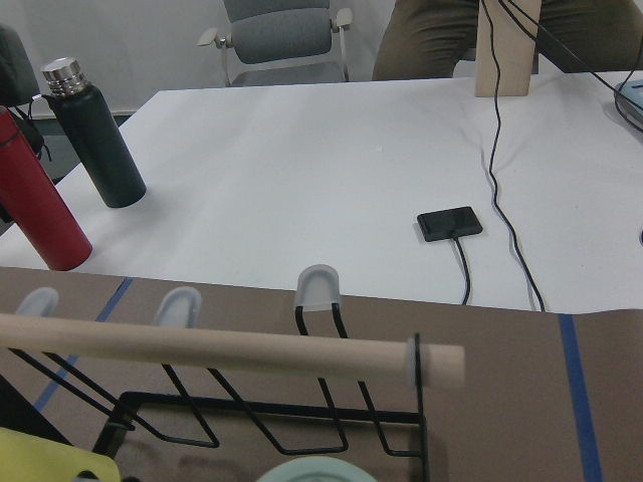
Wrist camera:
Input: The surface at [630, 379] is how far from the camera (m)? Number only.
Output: 0.320
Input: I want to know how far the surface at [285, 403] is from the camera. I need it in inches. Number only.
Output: 13.7
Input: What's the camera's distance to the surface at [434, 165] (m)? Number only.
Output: 0.734
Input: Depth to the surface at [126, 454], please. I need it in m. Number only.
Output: 0.332
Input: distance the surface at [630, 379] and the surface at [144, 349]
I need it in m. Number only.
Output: 0.319
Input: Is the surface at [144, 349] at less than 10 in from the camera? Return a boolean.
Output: true
